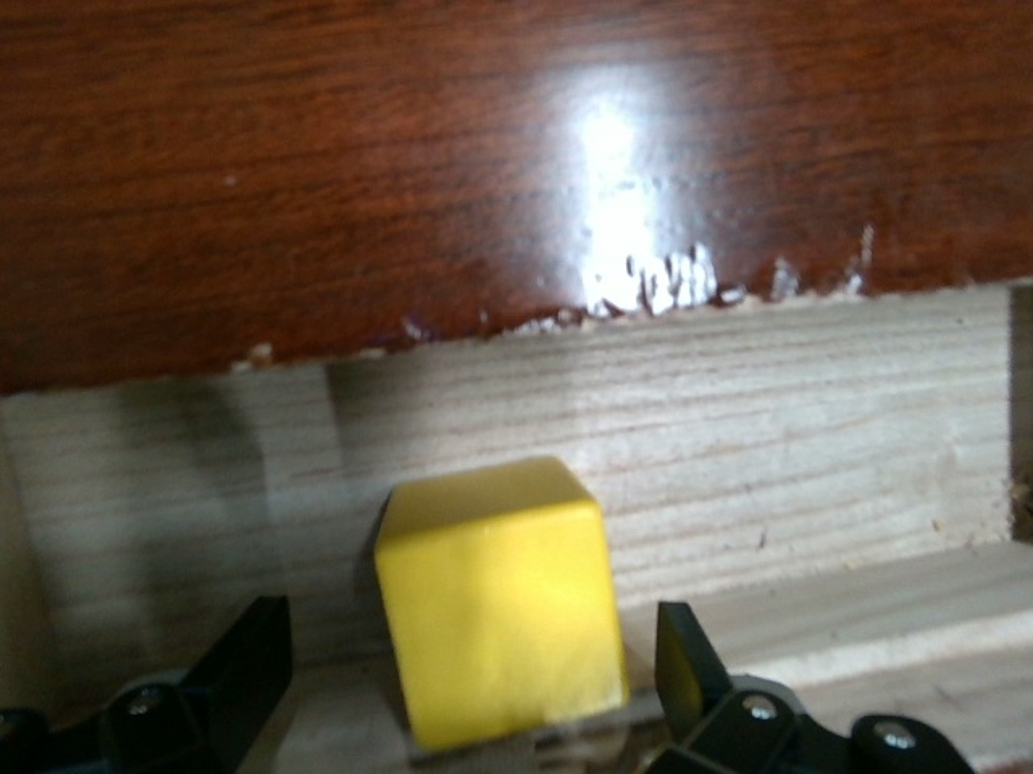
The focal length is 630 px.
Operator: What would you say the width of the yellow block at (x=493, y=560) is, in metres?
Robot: It's about 0.049 m across.
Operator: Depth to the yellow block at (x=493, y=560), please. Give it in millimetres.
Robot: 133 mm, roughly.
